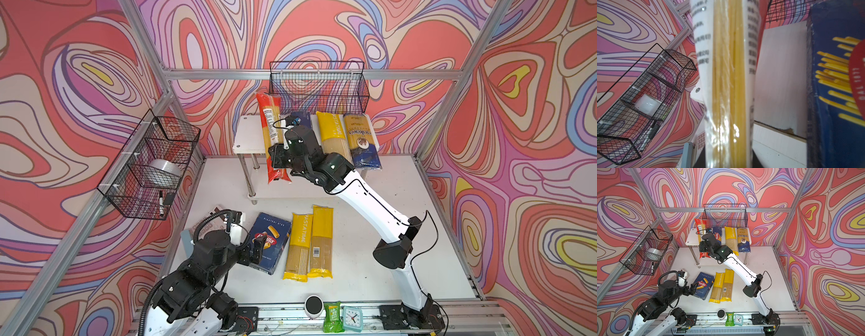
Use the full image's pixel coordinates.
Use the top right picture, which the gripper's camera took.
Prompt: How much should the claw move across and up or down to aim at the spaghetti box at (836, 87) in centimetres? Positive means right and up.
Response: 9.3, 5.0

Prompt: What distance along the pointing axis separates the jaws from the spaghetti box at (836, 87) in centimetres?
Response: 0.5

